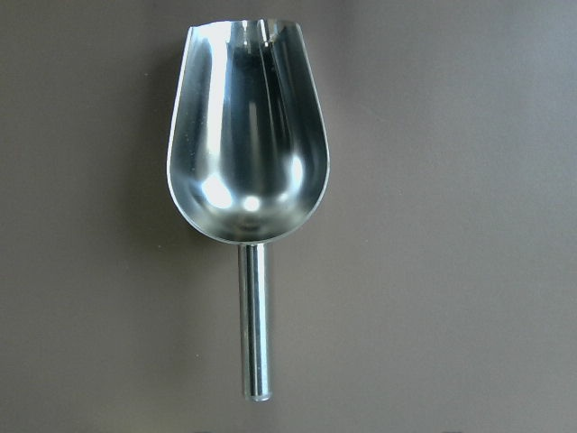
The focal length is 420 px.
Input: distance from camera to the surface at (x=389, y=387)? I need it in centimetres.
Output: 30.4 cm
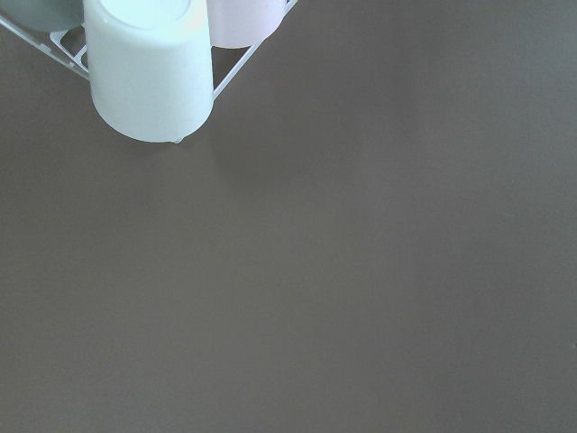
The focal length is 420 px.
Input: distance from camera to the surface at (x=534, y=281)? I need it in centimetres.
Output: 37.2 cm
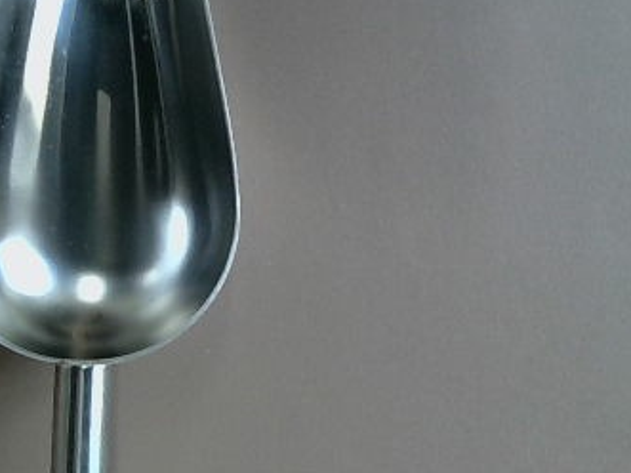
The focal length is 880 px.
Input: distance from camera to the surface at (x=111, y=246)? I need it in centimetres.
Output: 28.5 cm
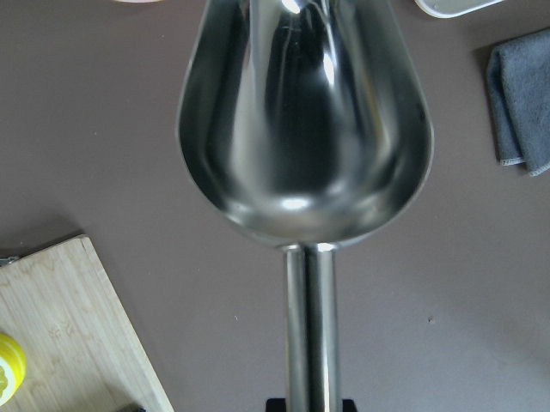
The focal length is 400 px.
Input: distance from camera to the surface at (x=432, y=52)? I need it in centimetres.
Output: 36.4 cm
